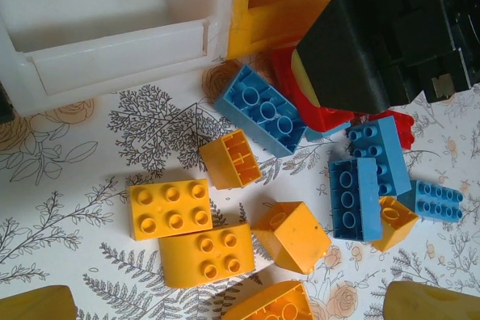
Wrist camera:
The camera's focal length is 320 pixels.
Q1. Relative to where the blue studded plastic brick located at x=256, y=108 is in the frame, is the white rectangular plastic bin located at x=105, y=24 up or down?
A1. up

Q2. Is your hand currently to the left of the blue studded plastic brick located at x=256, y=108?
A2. yes

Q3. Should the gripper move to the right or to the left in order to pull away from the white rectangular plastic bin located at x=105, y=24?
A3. right

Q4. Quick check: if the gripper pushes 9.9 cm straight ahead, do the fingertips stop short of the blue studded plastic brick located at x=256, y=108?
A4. yes

